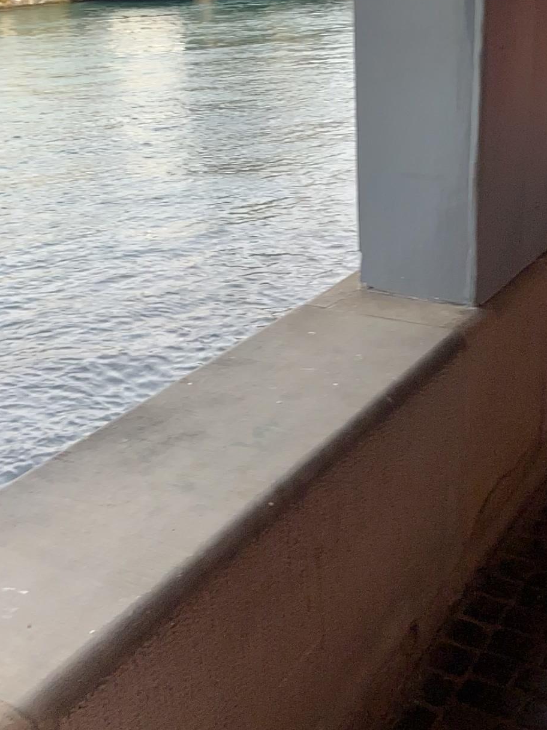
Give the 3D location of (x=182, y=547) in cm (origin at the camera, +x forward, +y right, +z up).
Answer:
(140, -13, -26)

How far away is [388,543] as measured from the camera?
1858 mm

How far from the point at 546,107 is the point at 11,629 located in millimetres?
1694

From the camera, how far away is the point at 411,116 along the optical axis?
220cm

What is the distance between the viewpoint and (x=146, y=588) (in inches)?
51.9

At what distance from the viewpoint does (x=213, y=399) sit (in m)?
1.85

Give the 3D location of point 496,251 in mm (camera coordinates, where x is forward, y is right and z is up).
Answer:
(2258, 530, 269)

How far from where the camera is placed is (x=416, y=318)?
7.13 ft

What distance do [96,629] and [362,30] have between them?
1555 millimetres

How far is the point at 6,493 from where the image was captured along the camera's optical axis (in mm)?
1625

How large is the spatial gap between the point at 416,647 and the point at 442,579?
17cm

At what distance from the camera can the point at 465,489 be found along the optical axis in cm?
218

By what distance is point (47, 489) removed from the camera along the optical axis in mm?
1610

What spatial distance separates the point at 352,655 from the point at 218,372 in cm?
61

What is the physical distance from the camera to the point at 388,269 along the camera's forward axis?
236 centimetres

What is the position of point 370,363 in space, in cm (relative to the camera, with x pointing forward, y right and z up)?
(195, 20, 0)

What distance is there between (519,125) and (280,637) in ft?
4.25
